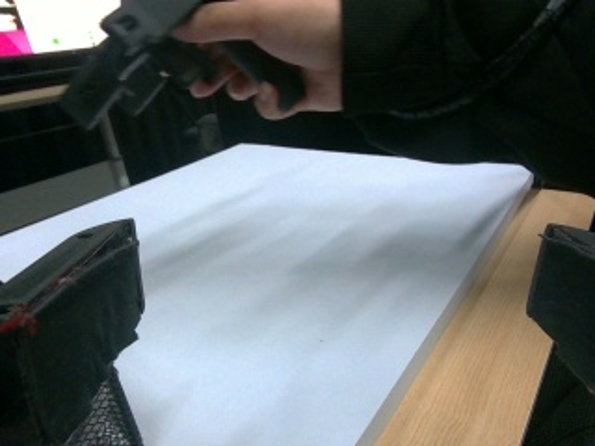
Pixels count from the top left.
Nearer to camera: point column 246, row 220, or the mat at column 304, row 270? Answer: mat at column 304, row 270
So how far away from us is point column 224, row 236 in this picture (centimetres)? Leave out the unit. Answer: 42.1
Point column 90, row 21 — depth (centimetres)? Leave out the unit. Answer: 168.2
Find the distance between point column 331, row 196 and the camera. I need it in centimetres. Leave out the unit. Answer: 48.9
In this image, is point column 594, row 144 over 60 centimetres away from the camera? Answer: no
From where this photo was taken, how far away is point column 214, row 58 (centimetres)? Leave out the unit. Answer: 28.2
